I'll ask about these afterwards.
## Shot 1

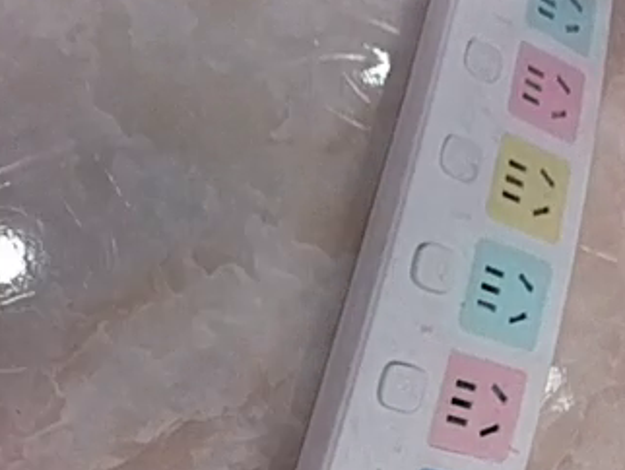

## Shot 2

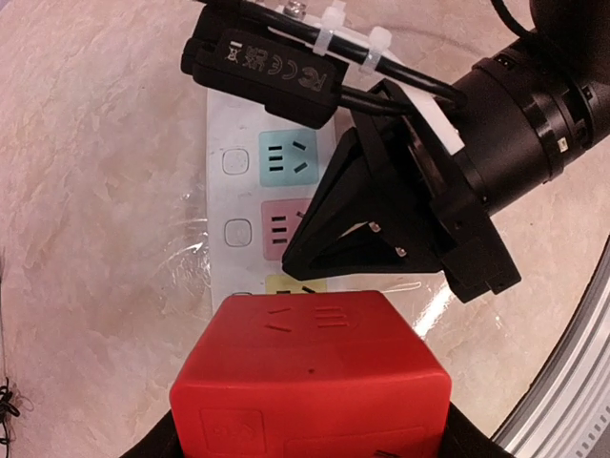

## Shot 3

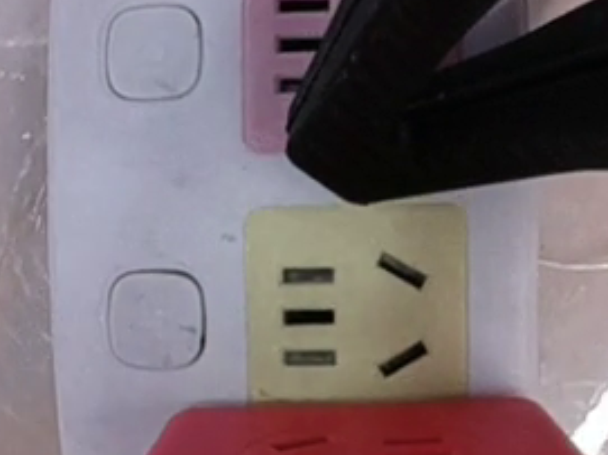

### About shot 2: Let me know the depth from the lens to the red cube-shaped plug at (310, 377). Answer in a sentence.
The camera is separated from the red cube-shaped plug at (310, 377) by 5.9 cm.

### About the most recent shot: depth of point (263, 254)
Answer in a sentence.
Point (263, 254) has a depth from the camera of 11.8 cm.

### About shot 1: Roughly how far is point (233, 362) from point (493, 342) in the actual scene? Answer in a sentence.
The straight-line distance between point (233, 362) and point (493, 342) is 9.2 cm.

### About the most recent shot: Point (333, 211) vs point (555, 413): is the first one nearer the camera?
yes

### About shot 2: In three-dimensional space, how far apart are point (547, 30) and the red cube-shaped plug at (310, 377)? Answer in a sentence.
Point (547, 30) and the red cube-shaped plug at (310, 377) sit about 13.0 cm from each other.

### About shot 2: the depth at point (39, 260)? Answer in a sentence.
Measured from the camera, point (39, 260) is 21.3 cm away.

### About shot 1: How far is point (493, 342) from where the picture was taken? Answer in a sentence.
In camera coordinates, point (493, 342) has a depth of 23.5 cm.

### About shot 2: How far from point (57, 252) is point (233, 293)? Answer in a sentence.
The distance of point (233, 293) from point (57, 252) is about 15.7 cm.

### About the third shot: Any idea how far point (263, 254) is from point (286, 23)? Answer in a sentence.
A straight line from point (263, 254) to point (286, 23) would be 3.5 cm long.

